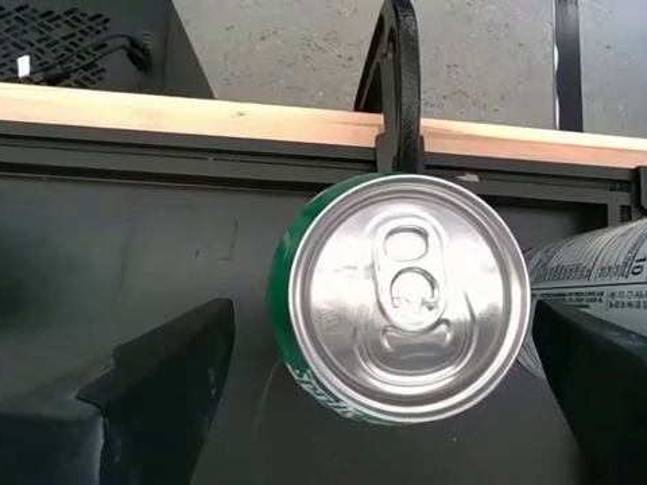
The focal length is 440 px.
Find the distance between the spot at pixel 592,99 and the spot at pixel 476,240. Report lengths in millimeters. 1282
How much distance separates the camera from the spot at pixel 360,255? Report lengths in millimeters. 100
Estimate how far from the lens the spot at pixel 476,240 is. Report lengths in millimeters. 102
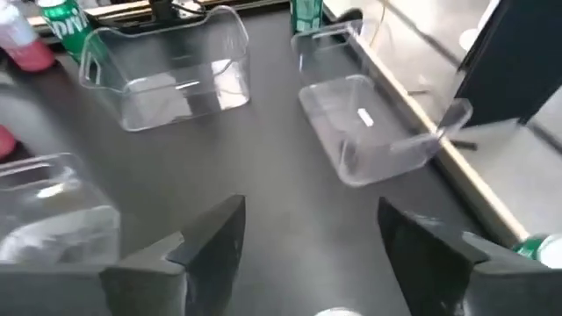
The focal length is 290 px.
Find the distance between the spot at pixel 489,210 and the spot at pixel 469,174. Report lengths in millimeters. 57
How much distance separates the camera from the spot at pixel 20,164? Report lengths in millimeters. 437
Estimate how far from the lens the spot at pixel 260,33 is. Report lengths in millimeters. 658
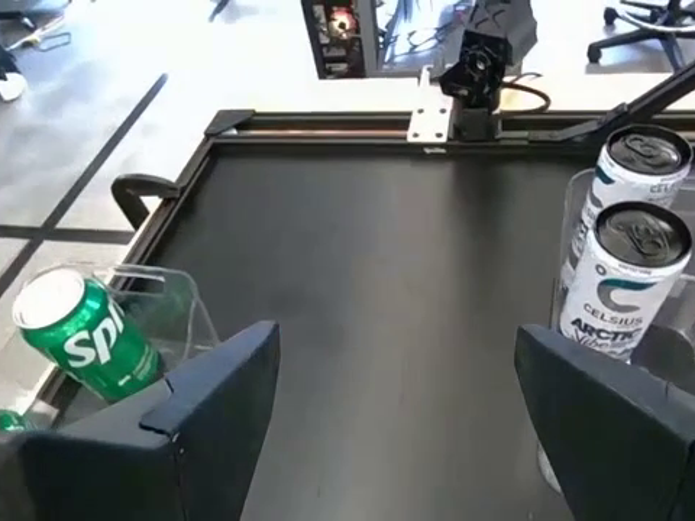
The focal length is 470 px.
Find the distance between the spot at pixel 563,175 and the spot at pixel 26,369. Report lengths in millimeters. 613
How much distance separates the camera from the spot at pixel 563,175? Report lengths in millimeters. 545
Estimate how far from the lens the spot at pixel 394,379 is. Report lengths in millimeters. 416
